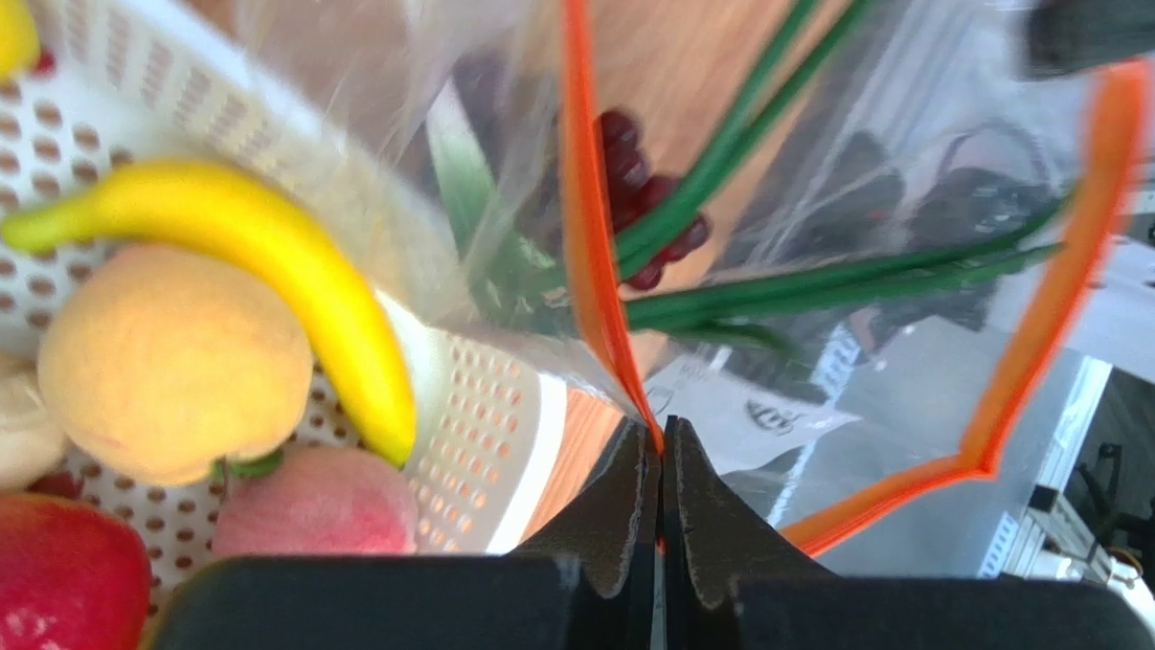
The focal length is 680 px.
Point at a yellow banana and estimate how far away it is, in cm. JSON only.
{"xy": [193, 203], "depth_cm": 24.3}
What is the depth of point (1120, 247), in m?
0.364
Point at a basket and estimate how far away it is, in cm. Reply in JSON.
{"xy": [151, 91], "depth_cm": 23.2}
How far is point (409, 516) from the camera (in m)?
0.271
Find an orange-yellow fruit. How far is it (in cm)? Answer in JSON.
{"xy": [175, 355], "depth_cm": 21.5}
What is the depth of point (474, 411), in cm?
30.7
